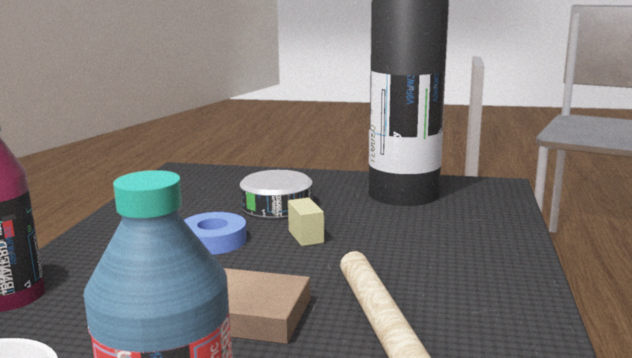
Prompt: Report the depth value at the bottle seen at (156, 280). Give it in cm.
Response: Roughly 28.7 cm

Prompt: I'm checking: the can seen at (273, 192) further than 50 cm from the camera?
Response: Yes

Prompt: distance from camera to the point at (242, 287)? Give it in cm.
Response: Roughly 52.1 cm

Prompt: Order the block seen at (305, 221) and the point at (239, 300) by distance to the camera: which is closest?
Response: The point at (239, 300)

Prompt: Compute the depth of the point at (406, 66) in camera coordinates. Give it in cm.
Response: Roughly 70.9 cm

Prompt: Which is at a greater distance from the camera, the point at (396, 216) or the point at (487, 262)?
Response: The point at (396, 216)

Prompt: Determine whether the point at (424, 107) is located at a distance greater than 40 cm from the camera.
Response: Yes

